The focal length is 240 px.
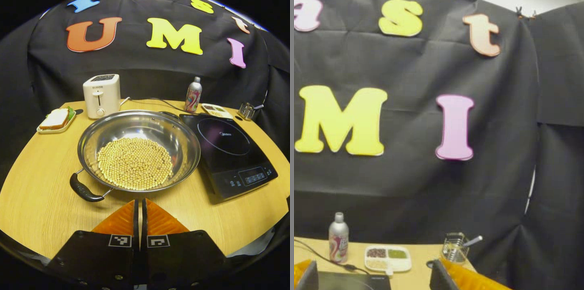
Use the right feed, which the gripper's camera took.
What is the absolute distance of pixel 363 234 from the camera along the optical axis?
0.906m

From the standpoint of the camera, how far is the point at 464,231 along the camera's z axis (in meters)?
1.046

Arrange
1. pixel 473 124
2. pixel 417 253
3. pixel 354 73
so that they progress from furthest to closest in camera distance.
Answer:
pixel 473 124
pixel 354 73
pixel 417 253

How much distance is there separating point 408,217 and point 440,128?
1.503 ft

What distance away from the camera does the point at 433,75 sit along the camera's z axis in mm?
1021

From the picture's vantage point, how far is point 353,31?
901 millimetres

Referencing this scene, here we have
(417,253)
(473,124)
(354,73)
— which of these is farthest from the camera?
(473,124)

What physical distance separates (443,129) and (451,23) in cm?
64.7

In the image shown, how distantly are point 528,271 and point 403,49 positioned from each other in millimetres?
1325

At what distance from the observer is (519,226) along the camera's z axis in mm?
1116

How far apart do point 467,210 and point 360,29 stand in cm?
107.0

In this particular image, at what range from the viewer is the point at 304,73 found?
2.694ft

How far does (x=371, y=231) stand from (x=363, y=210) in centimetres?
11.8

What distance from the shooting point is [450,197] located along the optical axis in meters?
1.021

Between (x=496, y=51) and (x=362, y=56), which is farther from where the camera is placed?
(x=496, y=51)

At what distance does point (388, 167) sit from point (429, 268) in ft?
1.586

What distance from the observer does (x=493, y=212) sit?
1.080 meters

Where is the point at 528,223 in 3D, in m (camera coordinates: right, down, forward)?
(0.478, 0.416, 1.053)

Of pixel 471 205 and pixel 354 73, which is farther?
pixel 471 205

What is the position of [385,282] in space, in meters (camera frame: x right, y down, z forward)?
(-0.123, 0.423, 0.519)

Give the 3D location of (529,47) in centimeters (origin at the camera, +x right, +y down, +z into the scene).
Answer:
(56.0, -63.4, 114.9)

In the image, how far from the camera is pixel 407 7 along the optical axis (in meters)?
1.001

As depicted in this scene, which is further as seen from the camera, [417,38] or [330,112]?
[417,38]
